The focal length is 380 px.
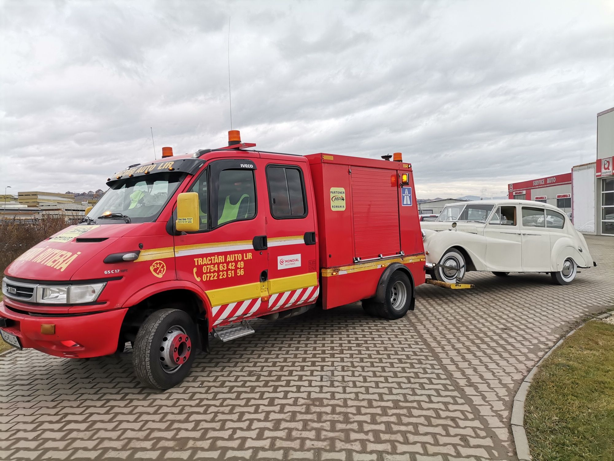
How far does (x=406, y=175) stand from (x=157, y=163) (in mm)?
4391

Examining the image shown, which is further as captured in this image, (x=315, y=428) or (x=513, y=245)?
(x=513, y=245)

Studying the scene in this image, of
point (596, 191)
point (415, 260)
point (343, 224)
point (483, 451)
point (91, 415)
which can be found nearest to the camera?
point (483, 451)

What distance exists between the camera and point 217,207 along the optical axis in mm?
4367

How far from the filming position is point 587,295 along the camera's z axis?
27.5 ft

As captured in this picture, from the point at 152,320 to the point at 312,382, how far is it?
1830mm

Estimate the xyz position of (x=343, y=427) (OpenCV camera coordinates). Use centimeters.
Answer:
(32, 171, 333)

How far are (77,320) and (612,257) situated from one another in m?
17.6

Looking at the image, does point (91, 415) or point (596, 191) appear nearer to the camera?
point (91, 415)

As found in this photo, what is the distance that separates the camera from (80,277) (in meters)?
3.46

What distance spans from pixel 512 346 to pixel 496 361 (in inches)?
28.6

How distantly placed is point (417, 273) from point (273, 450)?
479 cm

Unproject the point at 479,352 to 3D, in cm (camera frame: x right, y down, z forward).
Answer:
(230, 163, 511)

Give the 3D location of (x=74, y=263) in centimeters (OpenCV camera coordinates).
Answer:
(-214, 31, 352)

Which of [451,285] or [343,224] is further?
[451,285]

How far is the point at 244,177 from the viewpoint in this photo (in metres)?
4.72

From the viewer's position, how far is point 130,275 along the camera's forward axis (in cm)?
366

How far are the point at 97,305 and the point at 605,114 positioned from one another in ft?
99.2

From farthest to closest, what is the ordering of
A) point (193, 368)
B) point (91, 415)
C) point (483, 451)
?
1. point (193, 368)
2. point (91, 415)
3. point (483, 451)

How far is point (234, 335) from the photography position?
4465 mm

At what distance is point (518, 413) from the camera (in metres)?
3.52

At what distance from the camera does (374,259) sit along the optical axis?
6293 millimetres

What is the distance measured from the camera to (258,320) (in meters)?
6.81
